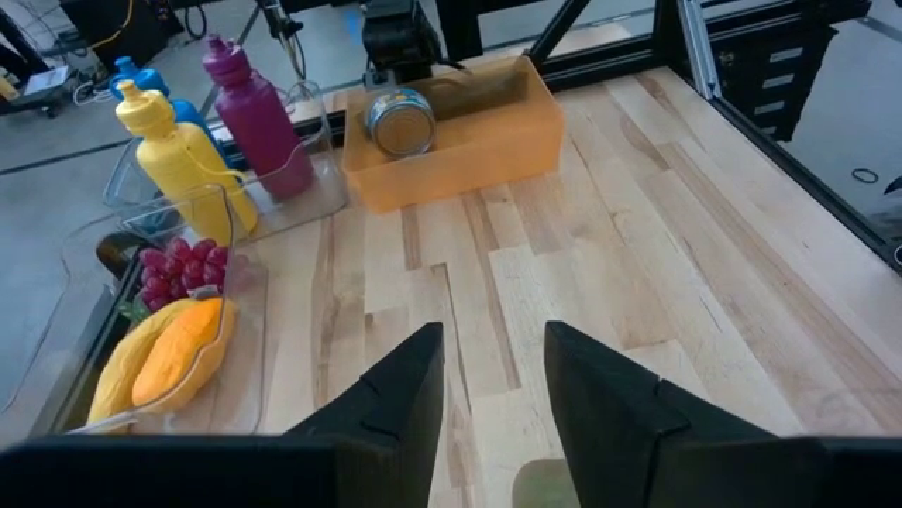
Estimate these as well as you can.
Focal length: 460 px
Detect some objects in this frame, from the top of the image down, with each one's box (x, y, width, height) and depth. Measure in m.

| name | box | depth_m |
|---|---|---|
| purple bottle | [203, 35, 111, 164] | 0.518 |
| orange bin | [344, 56, 220, 157] | 0.628 |
| blue bottle | [109, 56, 119, 108] | 0.508 |
| yellow bottle | [116, 80, 142, 166] | 0.468 |
| clear plastic bin | [104, 82, 243, 156] | 0.527 |
| clear plastic bin | [0, 186, 268, 260] | 0.436 |
| red grape bunch | [138, 238, 90, 74] | 0.475 |
| orange vegetable | [132, 298, 105, 115] | 0.396 |
| yellow banana | [87, 298, 112, 125] | 0.394 |

